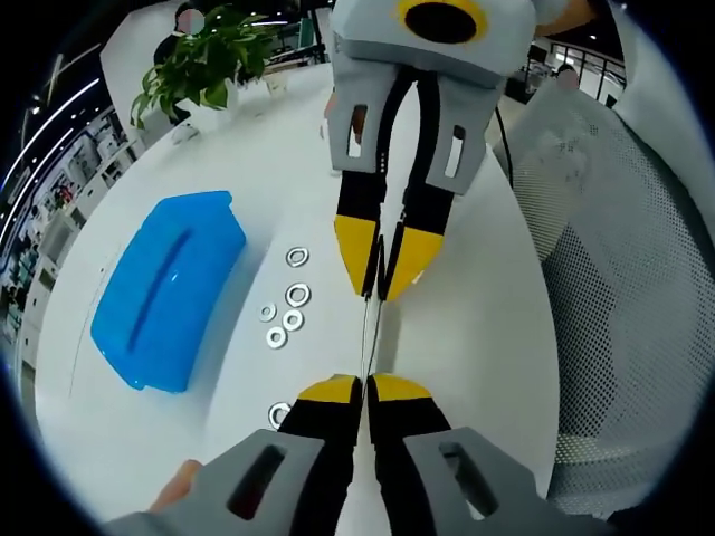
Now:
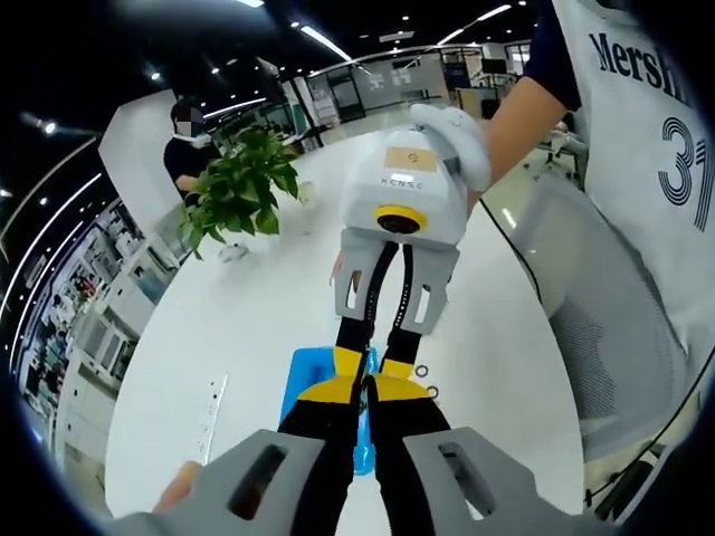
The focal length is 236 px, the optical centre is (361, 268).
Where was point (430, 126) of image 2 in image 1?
out of view
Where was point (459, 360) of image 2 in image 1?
hidden
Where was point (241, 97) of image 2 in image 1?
[262, 16]
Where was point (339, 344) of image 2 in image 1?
moved
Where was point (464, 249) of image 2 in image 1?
hidden
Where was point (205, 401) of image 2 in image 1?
[94, 276]
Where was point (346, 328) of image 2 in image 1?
moved
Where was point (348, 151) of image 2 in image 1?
hidden
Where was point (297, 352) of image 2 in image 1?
[158, 202]
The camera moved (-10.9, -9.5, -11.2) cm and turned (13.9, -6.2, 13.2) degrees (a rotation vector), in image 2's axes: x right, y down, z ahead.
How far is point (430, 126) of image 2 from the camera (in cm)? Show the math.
Match in image 1: out of view, so can't triangulate
Depth by eye ≈ 11.0 cm
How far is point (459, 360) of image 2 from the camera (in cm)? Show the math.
Match in image 1: hidden, so can't triangulate
Depth by eye ≈ 28.6 cm
